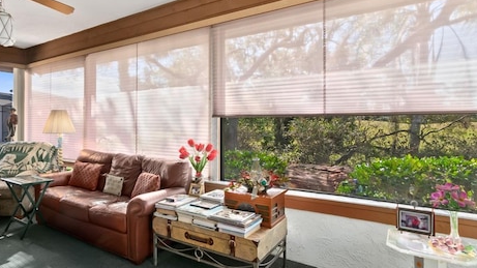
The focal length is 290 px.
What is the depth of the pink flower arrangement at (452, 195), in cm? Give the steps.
Endpoints: (429, 197), (475, 204)
Actual span ≈ 33.3 cm
Span in pixels = √((475 − 429)² + (204 − 197)²) = 47 px
Depth = focal length × actual span / span in pixels = 290 × 33.3 / 47 = 205.5 cm
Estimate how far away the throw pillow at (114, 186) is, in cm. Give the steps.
Endpoints: (115, 175), (111, 194)
Actual span ≈ 24.9 cm
Span in pixels = √((115 − 111)² + (194 − 175)²) = 19 px
Depth = focal length × actual span / span in pixels = 290 × 24.9 / 19 = 380.1 cm
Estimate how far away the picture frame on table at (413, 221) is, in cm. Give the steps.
Endpoints: (396, 218), (434, 224)
Actual span ≈ 27.9 cm
Span in pixels = √((434 − 396)² + (224 − 218)²) = 38 px
Depth = focal length × actual span / span in pixels = 290 × 27.9 / 38 = 212.9 cm
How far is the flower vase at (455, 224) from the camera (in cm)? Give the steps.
Endpoints: (452, 211), (454, 241)
Actual span ≈ 20.4 cm
Span in pixels = √((454 − 452)² + (241 − 211)²) = 30 px
Depth = focal length × actual span / span in pixels = 290 × 20.4 / 30 = 197.2 cm
